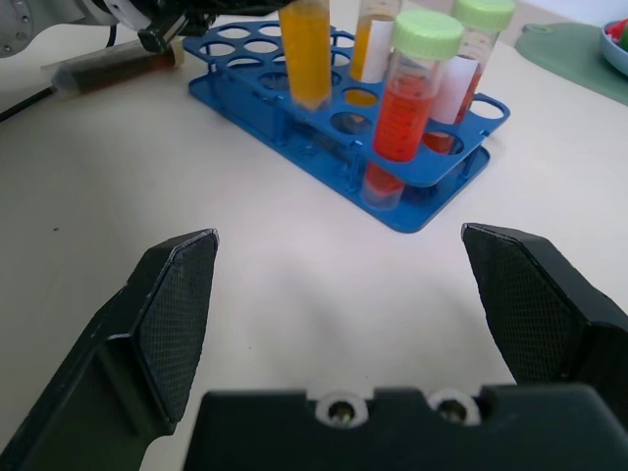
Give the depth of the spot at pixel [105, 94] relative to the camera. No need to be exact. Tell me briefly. 322 mm, roughly.
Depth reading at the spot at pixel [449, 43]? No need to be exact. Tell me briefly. Looks like 179 mm.
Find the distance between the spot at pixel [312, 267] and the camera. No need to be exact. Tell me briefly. 222 mm from the camera.
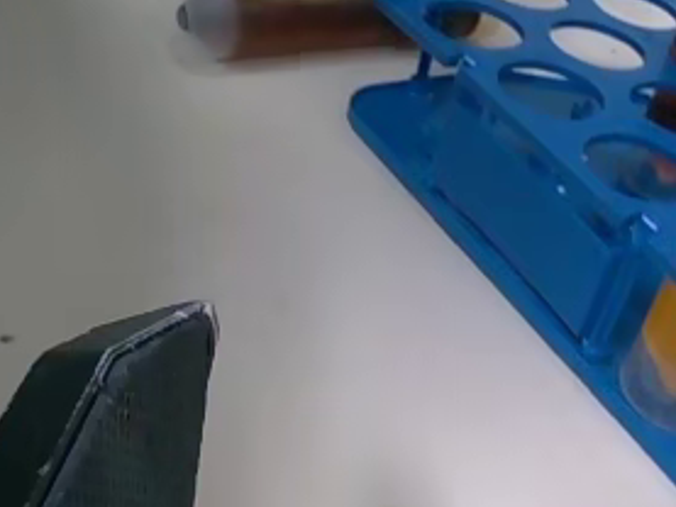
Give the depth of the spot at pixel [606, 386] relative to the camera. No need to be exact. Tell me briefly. 217 mm, roughly.
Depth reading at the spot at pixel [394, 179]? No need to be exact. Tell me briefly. Looks like 274 mm.
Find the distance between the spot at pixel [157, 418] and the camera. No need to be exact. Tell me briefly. 87 mm from the camera.
